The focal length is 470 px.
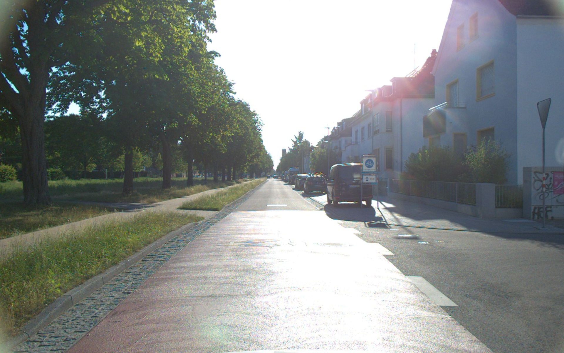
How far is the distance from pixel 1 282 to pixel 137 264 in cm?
226

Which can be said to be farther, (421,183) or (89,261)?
(421,183)

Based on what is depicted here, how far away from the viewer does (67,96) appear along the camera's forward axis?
81.3 ft

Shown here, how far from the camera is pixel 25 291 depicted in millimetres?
5316

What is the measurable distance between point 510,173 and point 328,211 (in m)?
7.94

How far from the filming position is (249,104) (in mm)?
66493

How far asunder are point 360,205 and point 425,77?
20.8 meters

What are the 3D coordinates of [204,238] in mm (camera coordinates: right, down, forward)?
(-1861, 1395, 10764)

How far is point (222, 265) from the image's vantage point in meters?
7.59

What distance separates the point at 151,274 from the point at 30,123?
11.5m

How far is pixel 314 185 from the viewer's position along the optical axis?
38.7m

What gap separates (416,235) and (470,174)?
25.8 ft

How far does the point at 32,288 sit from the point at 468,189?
604 inches

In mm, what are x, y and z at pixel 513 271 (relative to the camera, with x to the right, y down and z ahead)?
(3715, 1531, 7775)

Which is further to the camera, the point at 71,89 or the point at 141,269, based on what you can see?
the point at 71,89

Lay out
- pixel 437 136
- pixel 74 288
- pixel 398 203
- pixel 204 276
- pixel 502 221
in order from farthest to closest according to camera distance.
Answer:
pixel 437 136 > pixel 398 203 > pixel 502 221 > pixel 204 276 > pixel 74 288

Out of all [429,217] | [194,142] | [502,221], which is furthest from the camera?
[194,142]

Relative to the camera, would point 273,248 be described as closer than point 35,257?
No

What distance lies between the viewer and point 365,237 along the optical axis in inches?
437

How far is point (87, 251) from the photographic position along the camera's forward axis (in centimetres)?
767

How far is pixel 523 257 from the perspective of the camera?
887cm

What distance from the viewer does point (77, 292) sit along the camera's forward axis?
5.75 meters

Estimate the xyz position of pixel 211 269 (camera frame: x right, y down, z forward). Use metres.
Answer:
(-1.17, 1.42, 7.42)
